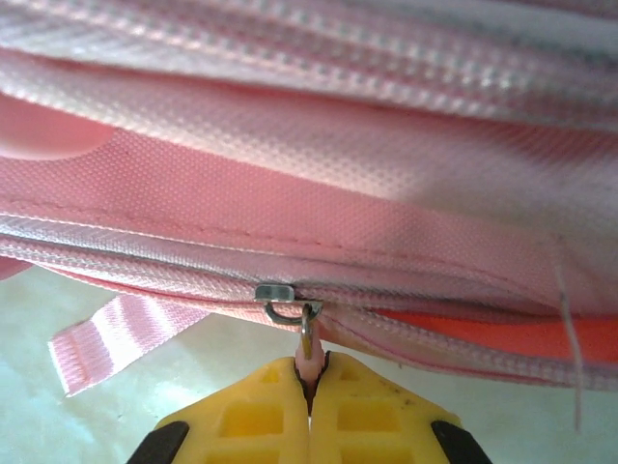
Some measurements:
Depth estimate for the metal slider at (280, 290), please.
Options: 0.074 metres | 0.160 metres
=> 0.074 metres
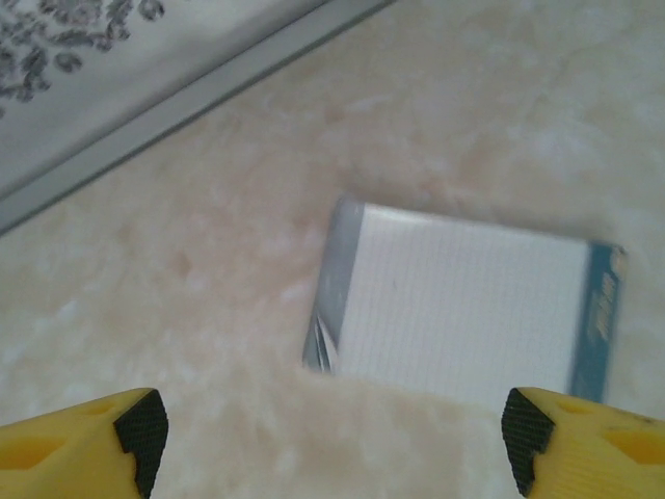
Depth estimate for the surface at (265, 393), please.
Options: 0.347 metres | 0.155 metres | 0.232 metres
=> 0.232 metres
